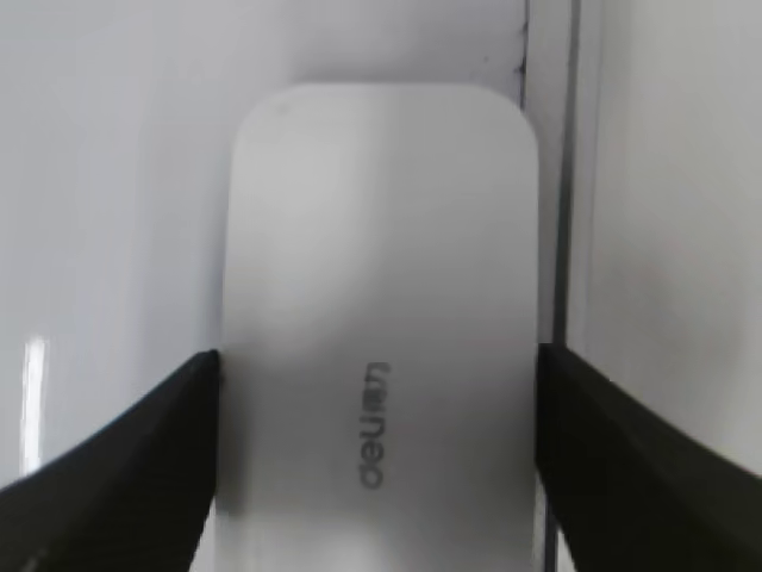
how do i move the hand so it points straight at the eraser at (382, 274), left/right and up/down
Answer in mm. Translate 1 millimeter to the right and 26 millimeters up.
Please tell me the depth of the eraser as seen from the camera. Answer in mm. Depth: 110 millimeters.
